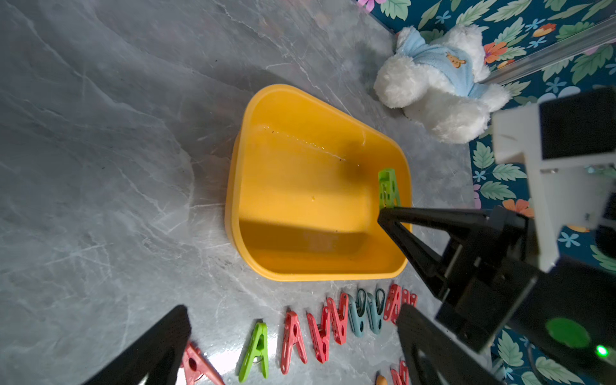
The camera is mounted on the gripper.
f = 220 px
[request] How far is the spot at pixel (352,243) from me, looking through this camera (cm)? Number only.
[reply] 30.9
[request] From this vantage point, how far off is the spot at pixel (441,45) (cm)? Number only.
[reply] 40.8
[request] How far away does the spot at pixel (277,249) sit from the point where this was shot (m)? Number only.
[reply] 0.245
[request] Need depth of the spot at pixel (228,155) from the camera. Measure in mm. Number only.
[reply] 231
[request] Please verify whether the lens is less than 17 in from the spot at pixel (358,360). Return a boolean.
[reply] True
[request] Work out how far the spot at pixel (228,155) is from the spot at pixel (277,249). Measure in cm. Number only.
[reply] 11.1
